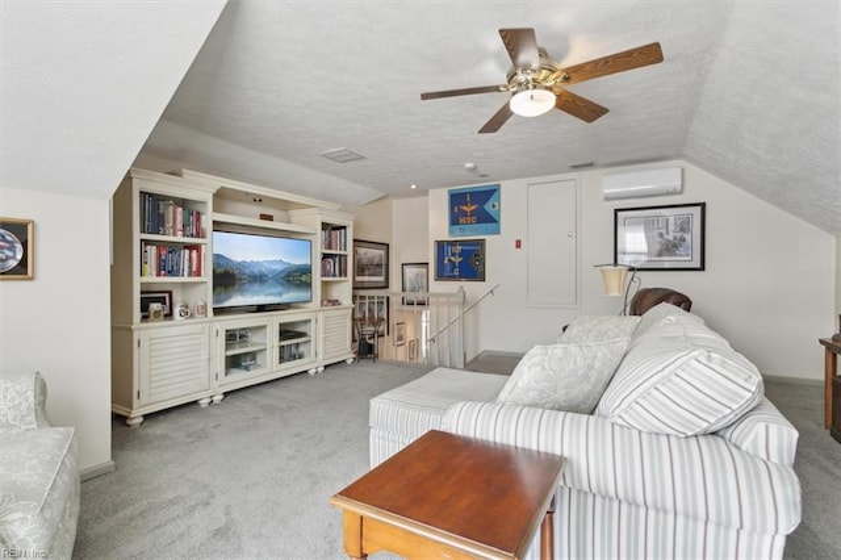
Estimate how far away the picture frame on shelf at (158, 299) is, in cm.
332.2
